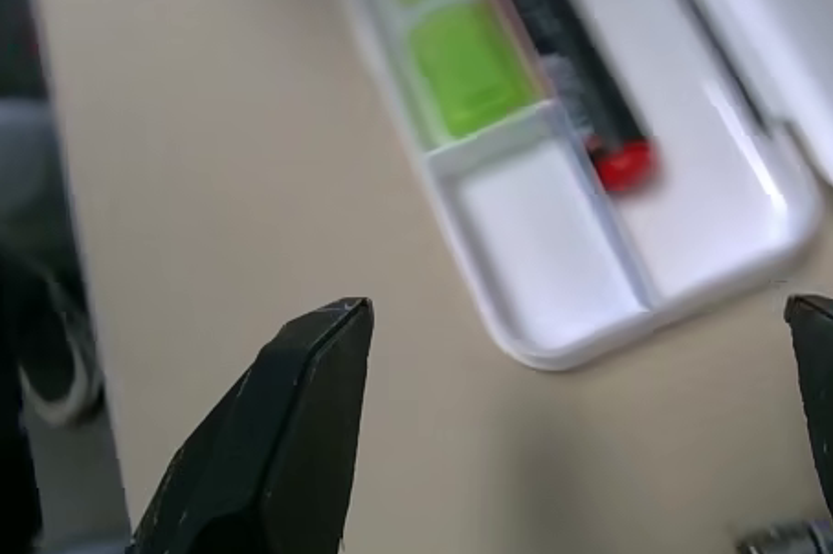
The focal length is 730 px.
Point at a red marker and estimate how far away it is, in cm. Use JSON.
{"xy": [619, 149], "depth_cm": 17.9}
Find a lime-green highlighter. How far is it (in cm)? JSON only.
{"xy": [468, 61], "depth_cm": 19.3}
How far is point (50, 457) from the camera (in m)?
0.972
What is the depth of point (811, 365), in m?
0.110
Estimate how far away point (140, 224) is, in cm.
20.9
